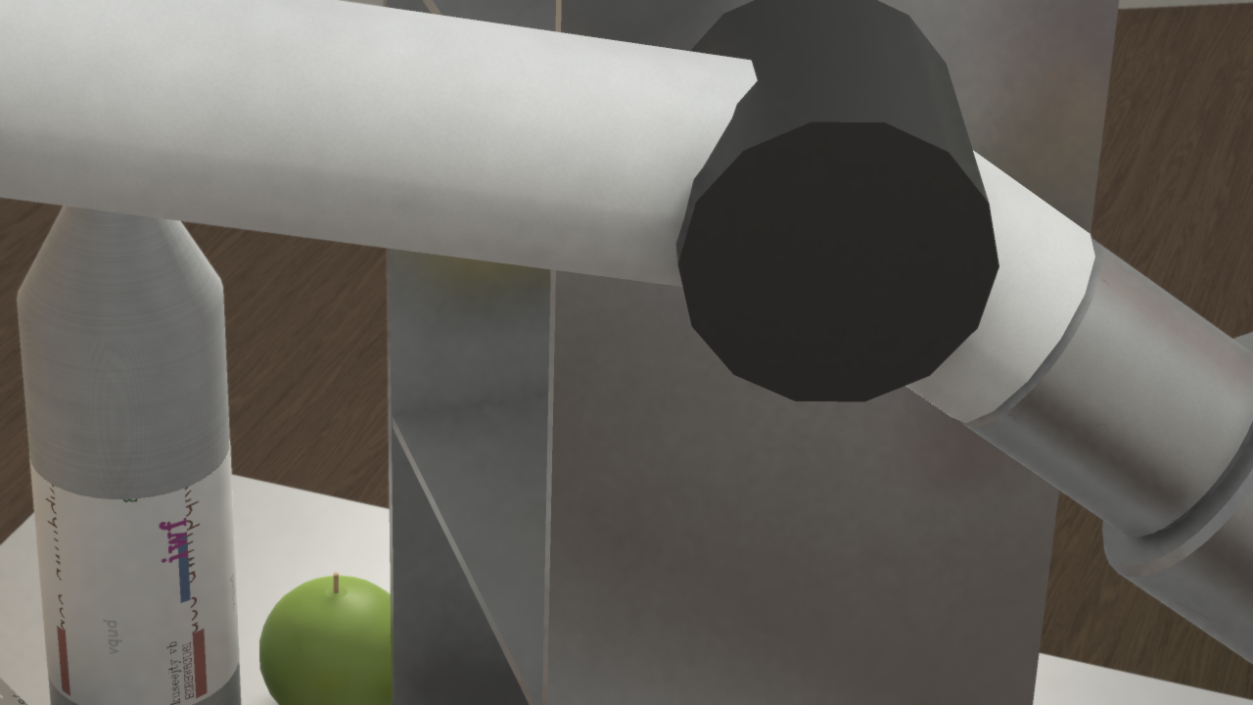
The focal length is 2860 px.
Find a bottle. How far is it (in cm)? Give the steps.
Location: (130, 463)
Edges: (31, 460), (230, 451)
Span in the image = sqrt((230 - 31)^2 + (460 - 451)^2) = 199 px
Real span: about 8.6 cm
Distance = focal length * real span / span in the image = 2860 * 8.6 / 199 = 123.6 cm
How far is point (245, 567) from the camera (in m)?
1.47
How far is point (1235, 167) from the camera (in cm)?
373.6
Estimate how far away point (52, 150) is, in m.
0.73
